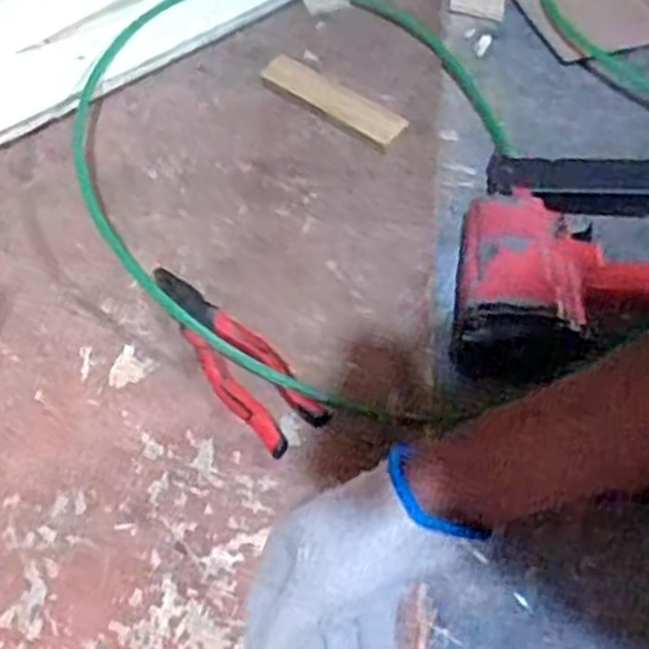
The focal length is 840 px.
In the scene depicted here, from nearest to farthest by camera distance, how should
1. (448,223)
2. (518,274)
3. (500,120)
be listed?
(518,274) → (448,223) → (500,120)

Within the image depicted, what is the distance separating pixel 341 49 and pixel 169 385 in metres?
0.412

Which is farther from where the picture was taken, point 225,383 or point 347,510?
point 225,383

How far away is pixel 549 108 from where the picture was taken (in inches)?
32.91

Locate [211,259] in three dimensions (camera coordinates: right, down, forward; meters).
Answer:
(-0.096, -0.056, 0.709)

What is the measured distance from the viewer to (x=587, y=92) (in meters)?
0.845

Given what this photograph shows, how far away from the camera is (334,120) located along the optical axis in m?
0.804

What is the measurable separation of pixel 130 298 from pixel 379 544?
35.5cm

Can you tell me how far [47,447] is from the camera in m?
0.629

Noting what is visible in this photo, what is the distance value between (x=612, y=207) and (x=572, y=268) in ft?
0.436

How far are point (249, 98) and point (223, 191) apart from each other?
12.8 centimetres

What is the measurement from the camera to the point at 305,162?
772 mm

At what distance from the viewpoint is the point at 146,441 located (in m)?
0.628

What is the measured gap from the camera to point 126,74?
81.9cm

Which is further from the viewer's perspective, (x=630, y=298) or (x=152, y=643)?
(x=630, y=298)

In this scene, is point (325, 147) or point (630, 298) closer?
point (630, 298)

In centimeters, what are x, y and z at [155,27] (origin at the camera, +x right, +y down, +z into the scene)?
(-17.2, -30.0, 83.7)

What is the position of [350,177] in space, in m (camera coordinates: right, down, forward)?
(0.023, -0.134, 0.763)

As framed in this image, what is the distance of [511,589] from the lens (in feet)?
1.921

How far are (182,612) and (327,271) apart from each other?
29.5 centimetres

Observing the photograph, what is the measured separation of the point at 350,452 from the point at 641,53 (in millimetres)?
538

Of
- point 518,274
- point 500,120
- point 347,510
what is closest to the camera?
point 347,510

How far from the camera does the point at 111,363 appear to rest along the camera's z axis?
664mm
